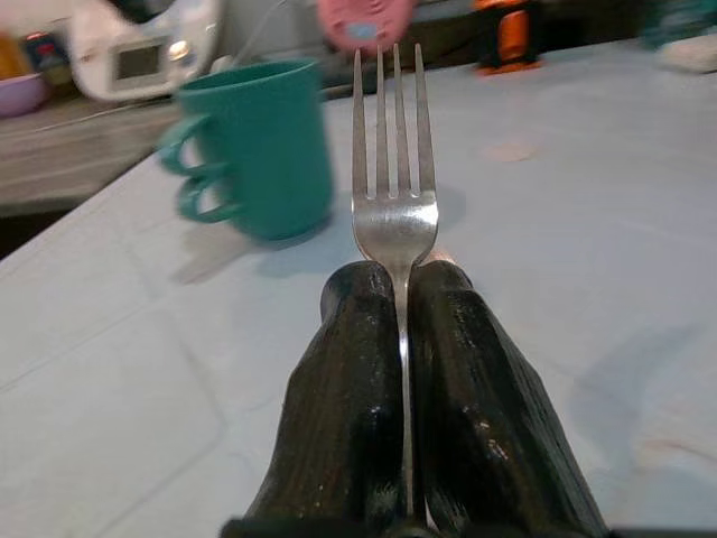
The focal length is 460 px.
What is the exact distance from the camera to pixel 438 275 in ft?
0.290

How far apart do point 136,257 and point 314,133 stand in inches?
5.66

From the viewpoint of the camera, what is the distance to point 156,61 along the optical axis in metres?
0.776

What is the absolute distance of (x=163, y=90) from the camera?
2.521 feet

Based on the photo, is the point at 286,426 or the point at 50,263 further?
the point at 50,263

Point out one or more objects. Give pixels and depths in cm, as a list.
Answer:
- fork (394, 224): 11.5 cm

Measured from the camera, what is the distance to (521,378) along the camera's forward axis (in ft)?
0.208

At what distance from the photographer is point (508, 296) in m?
0.200

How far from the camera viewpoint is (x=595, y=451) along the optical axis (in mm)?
135

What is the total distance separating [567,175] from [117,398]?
28.5 centimetres

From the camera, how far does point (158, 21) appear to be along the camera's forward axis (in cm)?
78.5

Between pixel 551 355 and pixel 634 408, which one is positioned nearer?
pixel 634 408

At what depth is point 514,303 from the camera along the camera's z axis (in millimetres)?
196

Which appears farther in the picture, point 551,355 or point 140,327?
point 140,327

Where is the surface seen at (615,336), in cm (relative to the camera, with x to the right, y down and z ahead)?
(9.8, 2.8, 17.2)

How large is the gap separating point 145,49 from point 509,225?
780mm

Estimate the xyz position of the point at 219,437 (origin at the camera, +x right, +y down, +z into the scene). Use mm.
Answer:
(-48, 60, 158)

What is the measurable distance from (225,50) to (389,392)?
87.9 centimetres
